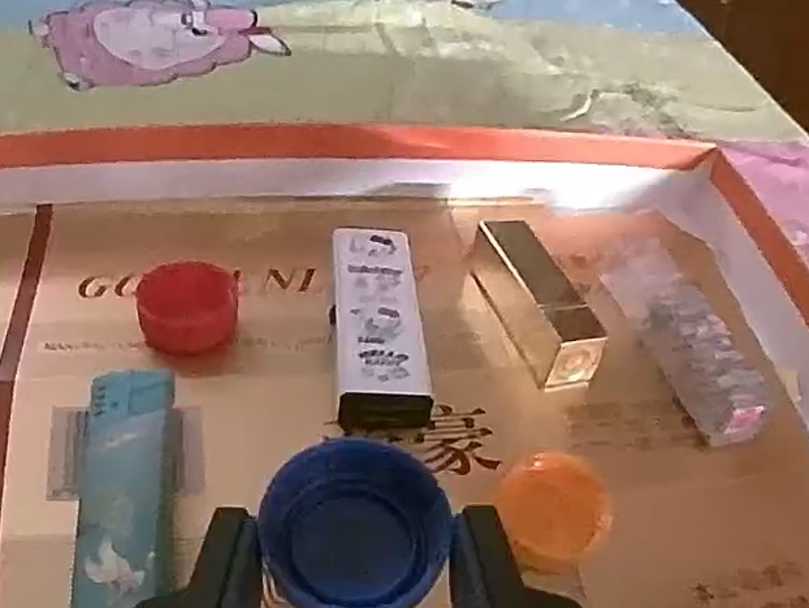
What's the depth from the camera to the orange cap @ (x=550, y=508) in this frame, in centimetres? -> 19.2
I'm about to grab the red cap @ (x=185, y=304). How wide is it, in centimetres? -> 2.9
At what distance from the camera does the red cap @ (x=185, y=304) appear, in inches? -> 8.8
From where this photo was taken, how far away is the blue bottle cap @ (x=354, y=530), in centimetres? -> 12.4
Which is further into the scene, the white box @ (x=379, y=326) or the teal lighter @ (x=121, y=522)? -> white box
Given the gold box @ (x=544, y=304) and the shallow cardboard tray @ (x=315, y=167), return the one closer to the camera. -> gold box
